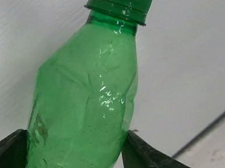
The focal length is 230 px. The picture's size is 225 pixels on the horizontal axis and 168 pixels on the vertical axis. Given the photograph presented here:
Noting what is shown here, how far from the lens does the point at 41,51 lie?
0.23m

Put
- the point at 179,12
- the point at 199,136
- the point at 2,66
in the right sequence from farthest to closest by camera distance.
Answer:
the point at 199,136
the point at 179,12
the point at 2,66

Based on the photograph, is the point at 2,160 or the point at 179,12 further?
the point at 179,12

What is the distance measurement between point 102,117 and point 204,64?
0.23 metres

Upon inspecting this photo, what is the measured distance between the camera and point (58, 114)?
117 mm

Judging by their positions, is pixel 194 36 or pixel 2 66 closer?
pixel 2 66

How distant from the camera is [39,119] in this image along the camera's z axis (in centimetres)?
12.3

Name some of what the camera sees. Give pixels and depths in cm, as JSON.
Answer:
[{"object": "green bottle", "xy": [83, 113], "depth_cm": 11.4}]

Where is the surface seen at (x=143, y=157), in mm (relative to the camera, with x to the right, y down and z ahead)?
(12, 30, 92)

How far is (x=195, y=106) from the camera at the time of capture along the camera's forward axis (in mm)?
313

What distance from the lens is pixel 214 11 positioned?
28.9 cm

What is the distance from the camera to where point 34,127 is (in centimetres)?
12.5

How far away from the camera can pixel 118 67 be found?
0.12 m

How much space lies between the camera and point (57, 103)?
0.386 feet

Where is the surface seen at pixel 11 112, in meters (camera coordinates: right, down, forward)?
(-0.105, 0.030, 0.227)

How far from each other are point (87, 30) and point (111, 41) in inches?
0.57

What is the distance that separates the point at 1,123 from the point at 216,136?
287mm

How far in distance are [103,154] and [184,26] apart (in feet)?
0.68
